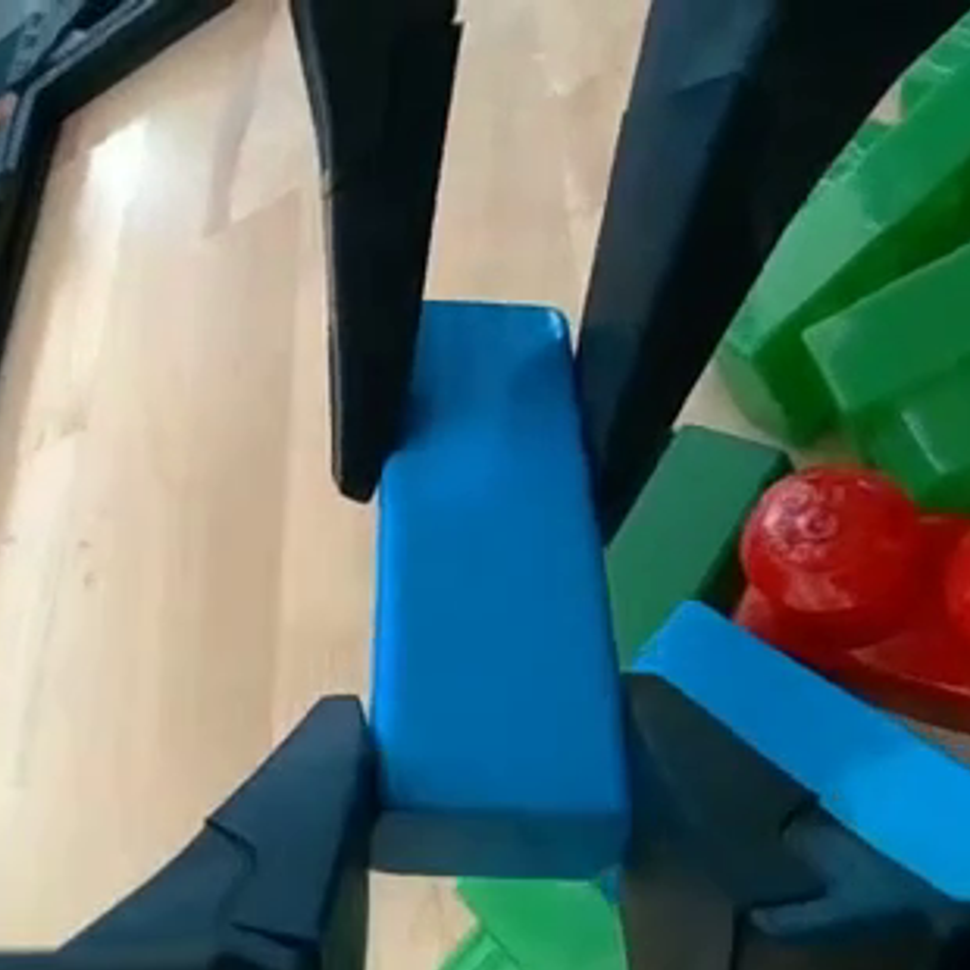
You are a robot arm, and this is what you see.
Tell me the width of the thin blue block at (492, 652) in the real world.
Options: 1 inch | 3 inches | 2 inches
1 inch

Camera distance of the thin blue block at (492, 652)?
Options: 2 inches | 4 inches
4 inches

